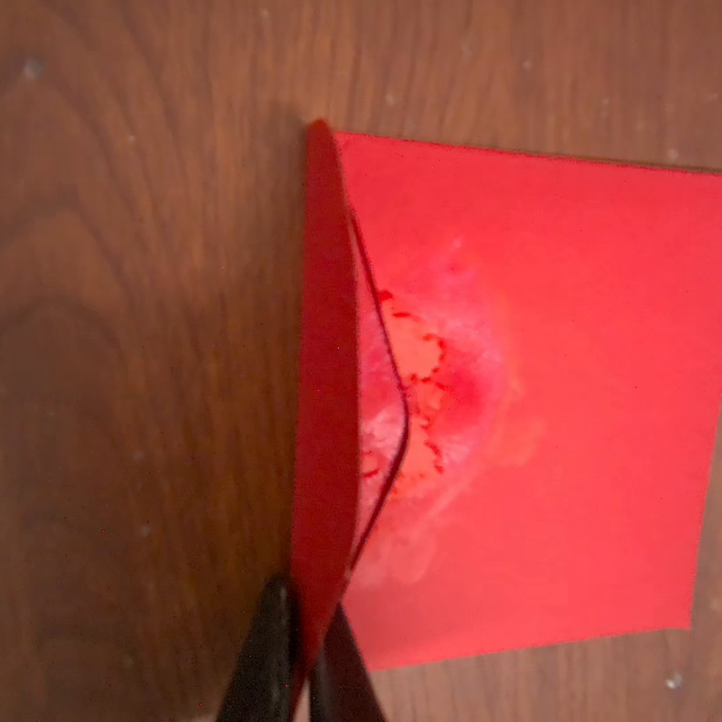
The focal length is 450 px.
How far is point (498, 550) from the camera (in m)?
0.103
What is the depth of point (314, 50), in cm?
8.5
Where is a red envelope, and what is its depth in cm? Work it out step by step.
Position in the image: (559, 273)
Edge pixels: (493, 651), (548, 157)
Span in pixels = √((548 - 493)² + (651 - 157)²) = 497 px
Actual span ≈ 10.7 cm
Distance = focal length × actual span / span in pixels = 450 × 10.7 / 497 = 9.7 cm
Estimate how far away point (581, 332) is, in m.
0.101
